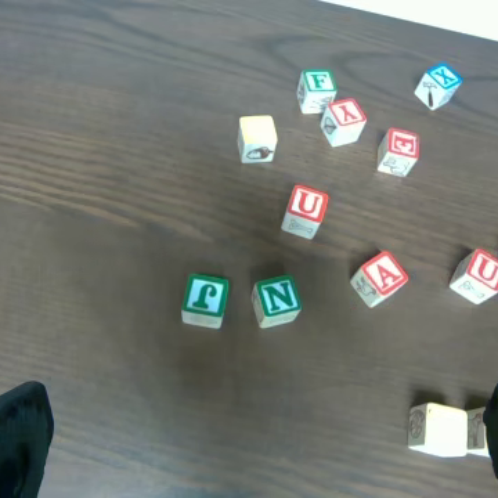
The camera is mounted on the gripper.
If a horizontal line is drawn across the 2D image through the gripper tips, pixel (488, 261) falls above it.
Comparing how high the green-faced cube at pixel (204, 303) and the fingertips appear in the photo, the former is higher.
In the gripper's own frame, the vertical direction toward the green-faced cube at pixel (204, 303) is down.
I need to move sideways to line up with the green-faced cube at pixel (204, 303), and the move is 4.4 cm to the left.
